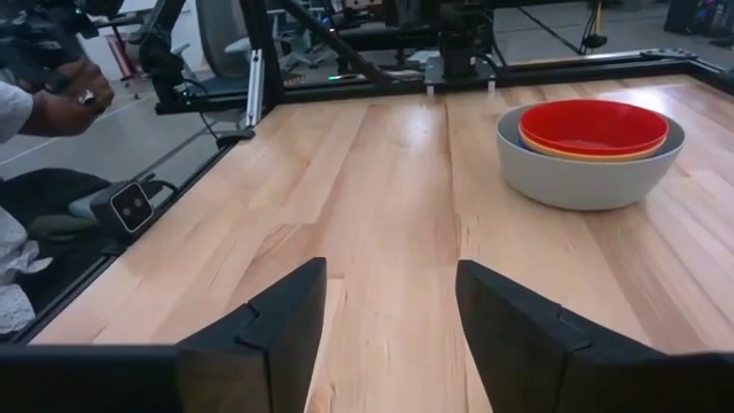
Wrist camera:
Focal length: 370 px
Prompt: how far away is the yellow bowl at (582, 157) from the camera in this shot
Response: Roughly 30.9 cm.

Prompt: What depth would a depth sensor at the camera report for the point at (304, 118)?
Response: Around 66.4 cm.

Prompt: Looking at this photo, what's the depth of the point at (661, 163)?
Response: 30.8 cm.

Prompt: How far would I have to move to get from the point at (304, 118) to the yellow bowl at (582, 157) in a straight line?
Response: Estimated: 47.3 cm.

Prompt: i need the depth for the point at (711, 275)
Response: Somewhere near 27.5 cm.

